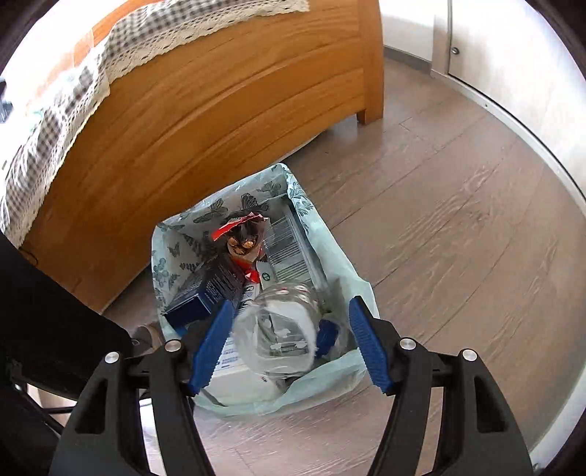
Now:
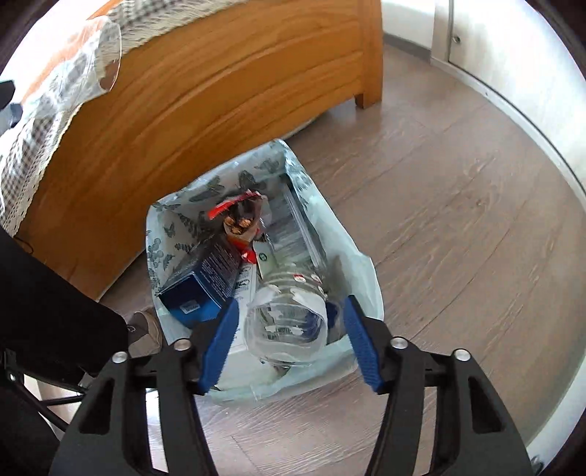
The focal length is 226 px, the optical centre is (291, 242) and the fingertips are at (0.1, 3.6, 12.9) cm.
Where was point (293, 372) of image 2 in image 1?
[295, 389]
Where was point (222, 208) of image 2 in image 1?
[225, 229]
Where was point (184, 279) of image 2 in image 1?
[189, 301]
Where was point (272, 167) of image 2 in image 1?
[274, 189]
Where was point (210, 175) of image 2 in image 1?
[213, 198]
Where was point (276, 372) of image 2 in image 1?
[278, 390]
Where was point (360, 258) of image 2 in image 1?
[359, 283]
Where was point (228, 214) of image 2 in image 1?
[231, 235]
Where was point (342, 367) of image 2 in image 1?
[342, 385]
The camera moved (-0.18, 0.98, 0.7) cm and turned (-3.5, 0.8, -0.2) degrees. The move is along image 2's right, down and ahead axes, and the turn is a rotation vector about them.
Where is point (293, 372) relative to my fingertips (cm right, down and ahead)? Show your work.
Same point in image 1: (295, 389)
Lens distortion: too large to triangulate
Estimated depth: about 17.8 cm
Right of the camera: about 0.2 cm
Down from the camera: about 11.5 cm
Offset = (right, down, depth) - fingertips = (0.2, 11.5, 17.8) - (0.1, 3.6, 12.9) = (0.1, 7.9, 4.9) cm
Between the fingers? no
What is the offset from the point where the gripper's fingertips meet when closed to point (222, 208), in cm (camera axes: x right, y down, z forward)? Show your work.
Same point in image 1: (225, 229)
Lens distortion: small
With the camera's turn undone = (225, 229) rotated by (3.5, -0.8, 0.2) degrees = (221, 215)
Parallax in y = 215 - 208 = 7 px, too small to triangulate
Estimated depth: about 26.8 cm
Right of the camera: about -8.6 cm
Down from the camera: about -4.2 cm
Offset = (right, down, depth) - fingertips = (-8.6, -4.2, 26.8) - (0.1, 3.6, 12.9) = (-8.7, -7.8, 13.9) cm
Between the fingers? no
